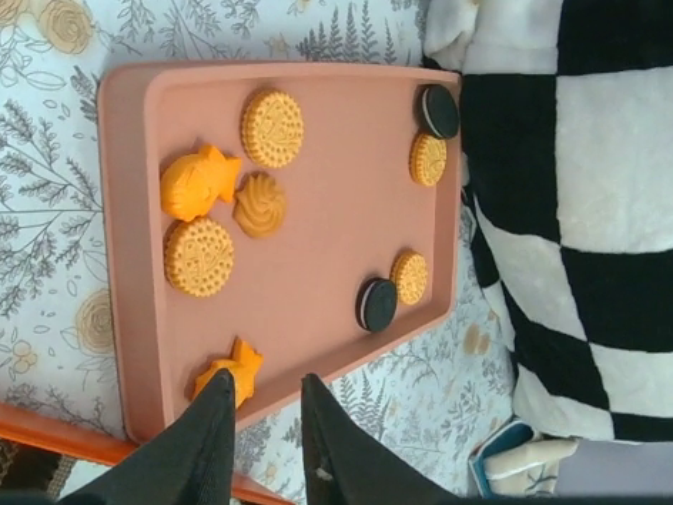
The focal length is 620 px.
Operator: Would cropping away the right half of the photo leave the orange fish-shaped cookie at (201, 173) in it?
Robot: Yes.
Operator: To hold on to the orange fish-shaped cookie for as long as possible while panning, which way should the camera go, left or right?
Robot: Left.
